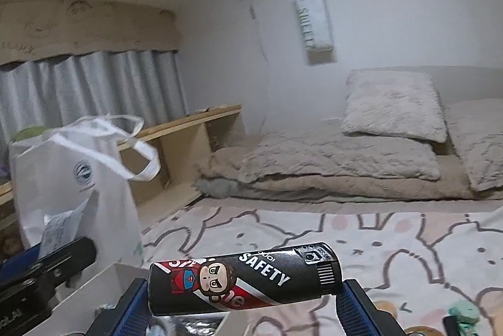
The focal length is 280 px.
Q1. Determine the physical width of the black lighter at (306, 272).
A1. ~0.9 inches

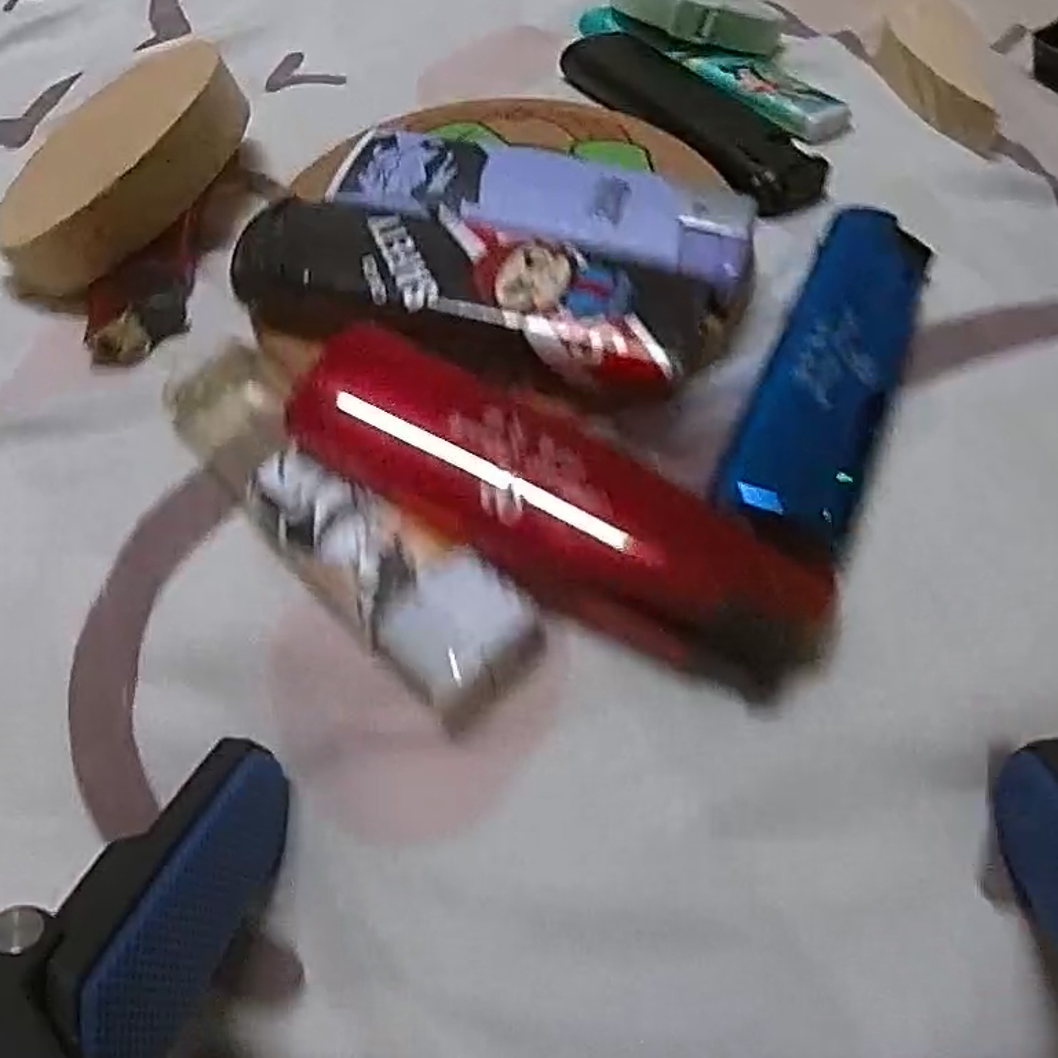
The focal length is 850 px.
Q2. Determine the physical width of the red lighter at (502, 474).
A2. ~0.9 inches

